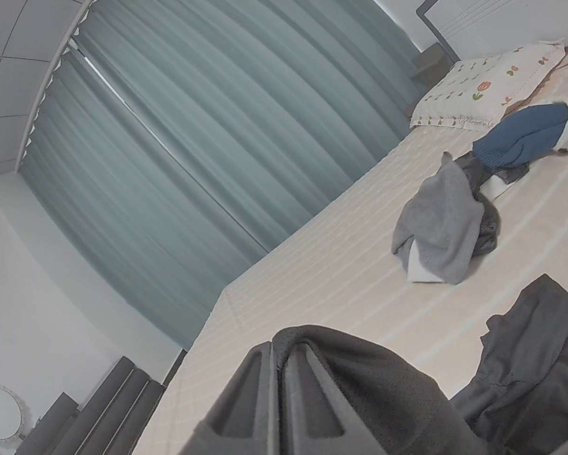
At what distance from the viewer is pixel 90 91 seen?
1.45 meters

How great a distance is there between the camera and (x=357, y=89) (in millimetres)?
1332

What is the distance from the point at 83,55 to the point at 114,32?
37.9cm

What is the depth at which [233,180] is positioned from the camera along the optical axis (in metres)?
1.61

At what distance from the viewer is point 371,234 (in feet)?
2.36

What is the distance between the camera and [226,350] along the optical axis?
2.711ft

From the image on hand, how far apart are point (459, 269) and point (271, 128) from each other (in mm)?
1367

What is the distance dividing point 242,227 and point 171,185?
0.61 meters

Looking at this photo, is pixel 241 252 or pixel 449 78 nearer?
pixel 449 78

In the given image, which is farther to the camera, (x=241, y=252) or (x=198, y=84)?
(x=241, y=252)

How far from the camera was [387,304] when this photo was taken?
0.46 metres

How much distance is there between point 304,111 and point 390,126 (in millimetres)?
550

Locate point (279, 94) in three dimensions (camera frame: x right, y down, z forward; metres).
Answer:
(-0.025, -0.821, 1.383)

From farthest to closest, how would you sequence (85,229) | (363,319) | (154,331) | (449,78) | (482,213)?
(154,331) > (85,229) > (449,78) > (363,319) > (482,213)

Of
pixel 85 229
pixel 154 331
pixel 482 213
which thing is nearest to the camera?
pixel 482 213

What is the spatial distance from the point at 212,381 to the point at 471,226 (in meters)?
0.83

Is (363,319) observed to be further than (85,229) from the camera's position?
No

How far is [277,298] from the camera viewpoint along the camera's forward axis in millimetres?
875

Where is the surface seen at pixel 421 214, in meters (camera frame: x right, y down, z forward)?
(0.257, -0.022, 0.421)

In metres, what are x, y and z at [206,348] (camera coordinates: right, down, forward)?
(-0.335, 0.530, 0.971)

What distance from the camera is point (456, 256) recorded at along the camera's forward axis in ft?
1.14

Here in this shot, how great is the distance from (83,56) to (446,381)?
2687 mm

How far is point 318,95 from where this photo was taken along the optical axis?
1.37 m
